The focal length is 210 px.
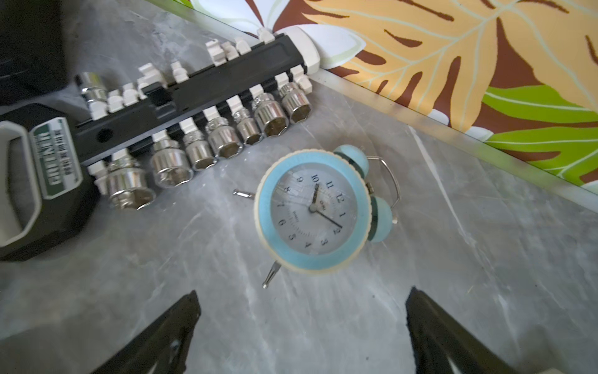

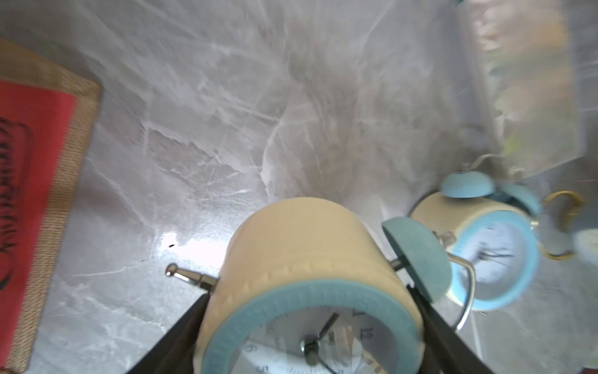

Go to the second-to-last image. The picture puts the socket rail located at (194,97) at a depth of 20 cm.
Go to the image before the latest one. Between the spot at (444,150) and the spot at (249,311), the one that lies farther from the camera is the spot at (444,150).
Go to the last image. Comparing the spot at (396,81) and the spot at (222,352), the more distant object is the spot at (396,81).
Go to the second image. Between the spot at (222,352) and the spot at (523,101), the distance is 27 cm.
